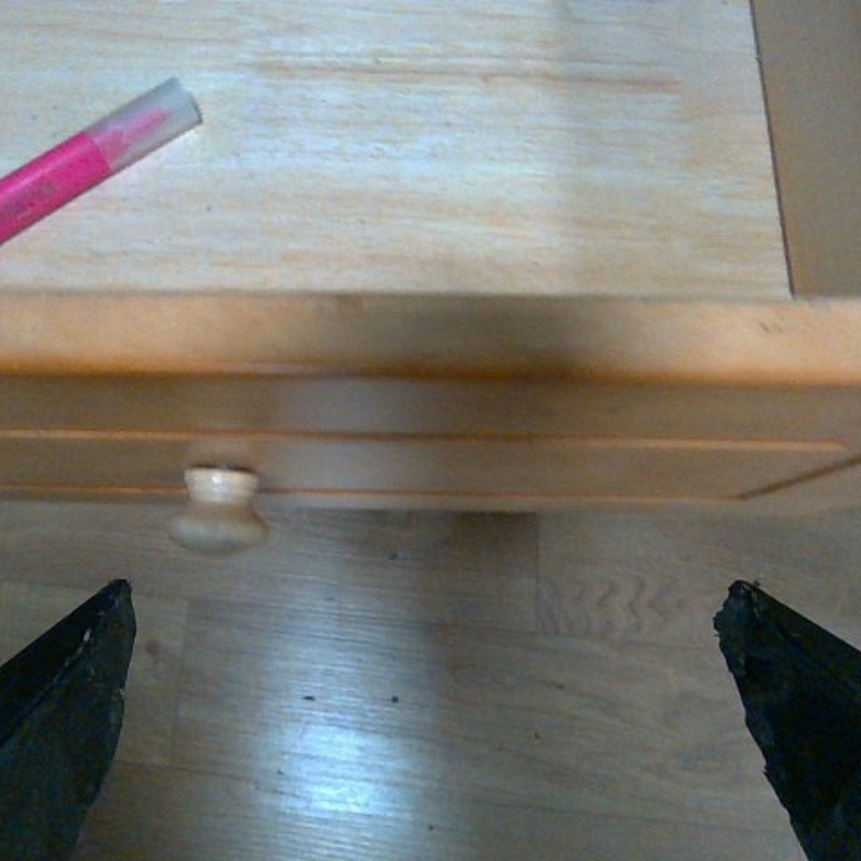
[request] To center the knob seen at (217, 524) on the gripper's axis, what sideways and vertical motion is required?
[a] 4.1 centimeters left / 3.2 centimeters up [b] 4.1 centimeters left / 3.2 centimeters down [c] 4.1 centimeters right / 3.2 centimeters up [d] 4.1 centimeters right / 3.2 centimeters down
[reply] b
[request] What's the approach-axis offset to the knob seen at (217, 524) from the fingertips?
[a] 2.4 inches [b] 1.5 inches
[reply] a
